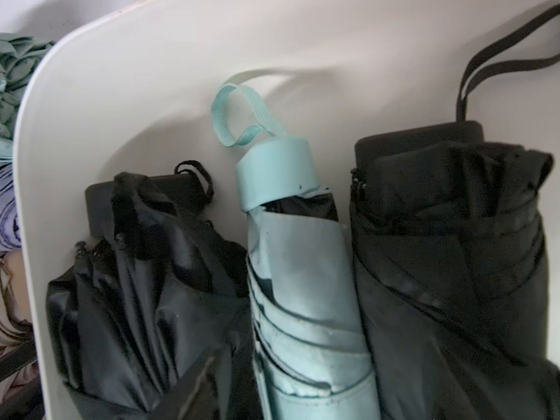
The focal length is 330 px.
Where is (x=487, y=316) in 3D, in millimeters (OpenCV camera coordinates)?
(63, 30, 96)

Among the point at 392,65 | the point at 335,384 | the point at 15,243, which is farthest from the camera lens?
the point at 15,243

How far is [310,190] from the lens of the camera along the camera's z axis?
13.3 cm

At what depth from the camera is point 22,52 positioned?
190mm

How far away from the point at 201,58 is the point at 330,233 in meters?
0.10

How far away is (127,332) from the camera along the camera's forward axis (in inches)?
5.65

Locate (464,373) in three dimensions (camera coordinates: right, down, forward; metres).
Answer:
(0.044, 0.036, 0.077)

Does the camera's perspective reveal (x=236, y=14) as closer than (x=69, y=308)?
Yes

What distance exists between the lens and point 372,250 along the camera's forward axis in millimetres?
113

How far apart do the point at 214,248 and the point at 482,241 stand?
100 mm

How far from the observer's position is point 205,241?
0.14 metres

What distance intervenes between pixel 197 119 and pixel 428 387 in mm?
176

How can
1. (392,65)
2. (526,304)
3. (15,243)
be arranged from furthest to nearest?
1. (15,243)
2. (392,65)
3. (526,304)

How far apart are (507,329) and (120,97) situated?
19.2 centimetres

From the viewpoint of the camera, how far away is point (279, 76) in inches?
6.76

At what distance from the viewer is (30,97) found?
14.9 centimetres

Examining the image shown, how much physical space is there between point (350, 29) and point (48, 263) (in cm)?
16.9

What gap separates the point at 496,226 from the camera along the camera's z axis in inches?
3.57

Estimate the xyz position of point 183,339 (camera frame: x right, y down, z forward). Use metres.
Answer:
(-0.036, 0.045, 0.138)

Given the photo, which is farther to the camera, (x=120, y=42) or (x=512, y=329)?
(x=120, y=42)

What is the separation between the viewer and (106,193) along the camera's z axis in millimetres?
150

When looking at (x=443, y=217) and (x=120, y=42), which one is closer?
(x=443, y=217)

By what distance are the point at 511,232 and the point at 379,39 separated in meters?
0.10
